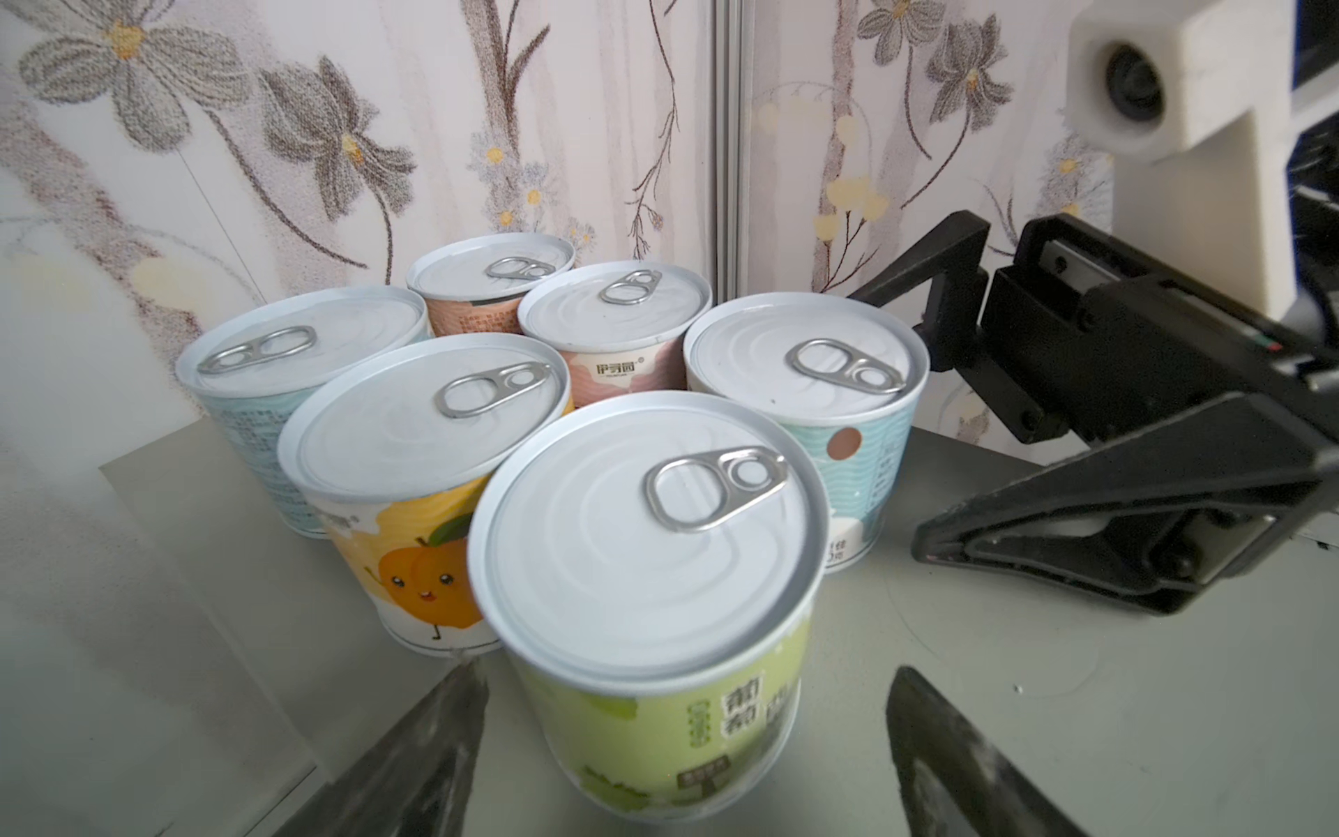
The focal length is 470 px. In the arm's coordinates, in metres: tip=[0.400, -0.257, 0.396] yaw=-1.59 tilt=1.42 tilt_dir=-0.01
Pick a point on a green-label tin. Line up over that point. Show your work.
Green-label tin: pixel (646, 552)
Spot straight below the gripper: (680, 683)
Gap right in the image ≈ -0.005 m
Gap up in the image ≈ 0.012 m
Image right, in the arm's axes = (cos(yaw), sin(yaw)) = (cos(-1.59), sin(-1.59)) = (-0.019, -1.000)
Image up, in the arm's axes = (-sin(yaw), cos(yaw)) = (1.000, -0.019)
Move = gap right × image right + gap up × image up = -0.005 × (-0.019, -1.000) + 0.012 × (1.000, -0.019) = (0.012, 0.005) m
Target = tip + move = (0.400, -0.257) + (0.012, 0.005) = (0.412, -0.252) m
Length of the move = √(0.012² + 0.005²) = 0.013 m
Lined up already (within 0.02 m)? 0.013 < 0.02, so yes
